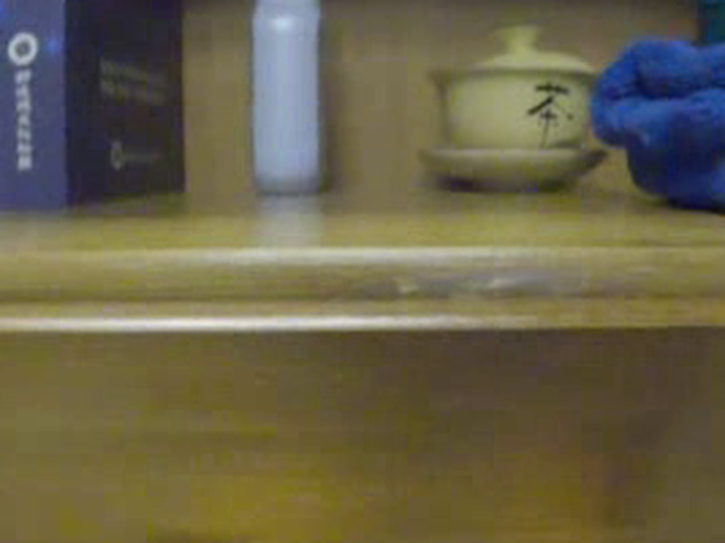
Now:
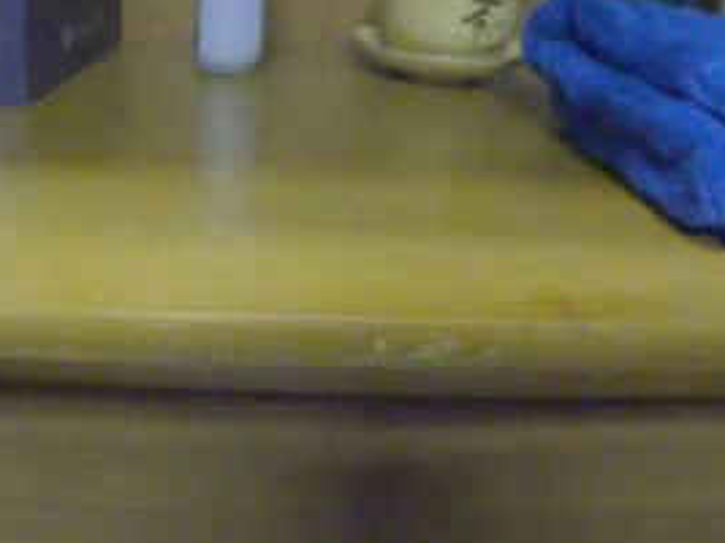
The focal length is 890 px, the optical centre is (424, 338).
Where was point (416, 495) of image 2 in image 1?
out of view
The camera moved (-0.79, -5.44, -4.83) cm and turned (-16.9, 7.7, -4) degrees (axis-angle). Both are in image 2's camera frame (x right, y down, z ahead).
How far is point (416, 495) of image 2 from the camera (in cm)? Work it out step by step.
In image 1: out of view, so can't triangulate
Estimated depth ≈ 30.3 cm
